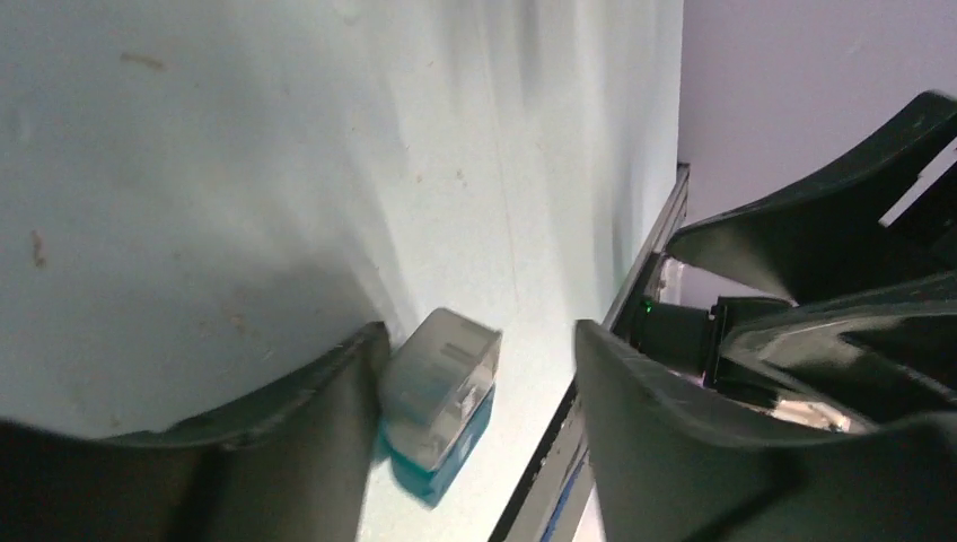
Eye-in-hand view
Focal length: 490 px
<question>Is the small teal box @ (440, 395) positioned less than 0.06 metres from the arm's fingertips? Yes or no?</question>
<answer>Yes.</answer>
